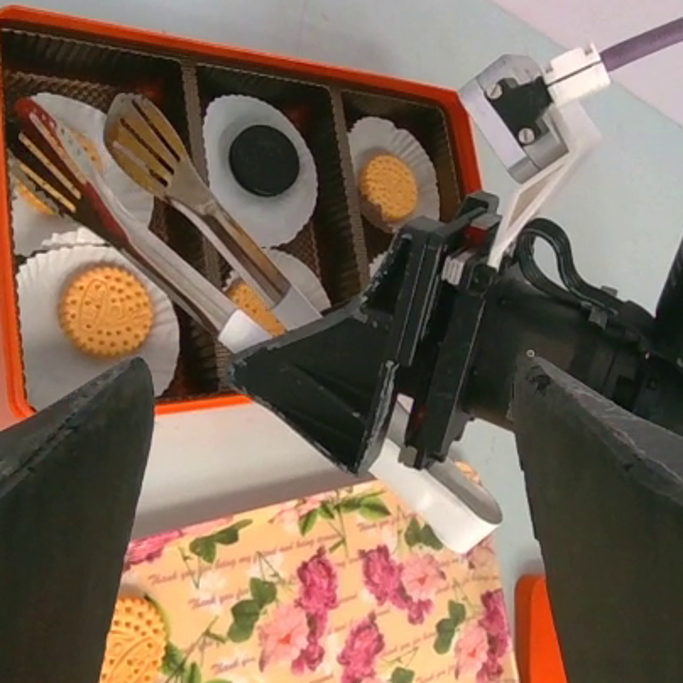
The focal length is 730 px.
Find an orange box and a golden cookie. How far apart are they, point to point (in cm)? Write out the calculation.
Orange box: pixel (68, 54), depth ≈ 38.5 cm
Golden cookie: pixel (103, 311), depth ≈ 37.7 cm
Gap across the image ≈ 13.8 cm
Depth gap = 38.5 - 37.7 = 0.8 cm
Total distance = √(gap across the image² + depth gap²) = √(13.8² + 0.8²) = 13.8 cm
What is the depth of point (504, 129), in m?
0.245
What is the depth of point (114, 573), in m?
0.124
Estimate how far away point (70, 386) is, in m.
0.364
